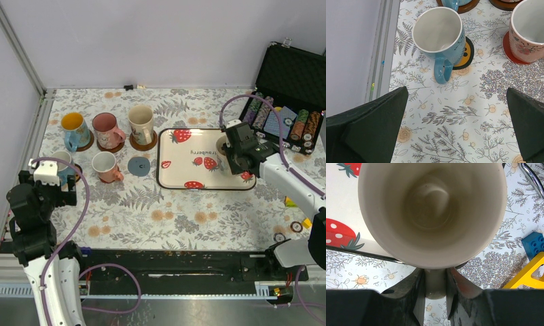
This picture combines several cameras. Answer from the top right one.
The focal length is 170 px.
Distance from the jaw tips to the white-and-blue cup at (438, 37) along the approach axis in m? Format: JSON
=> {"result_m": 0.189}
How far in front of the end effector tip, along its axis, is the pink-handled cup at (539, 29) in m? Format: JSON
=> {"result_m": 0.170}
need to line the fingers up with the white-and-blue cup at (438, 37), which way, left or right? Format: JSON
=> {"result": "left"}
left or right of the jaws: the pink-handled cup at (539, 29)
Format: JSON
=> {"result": "right"}
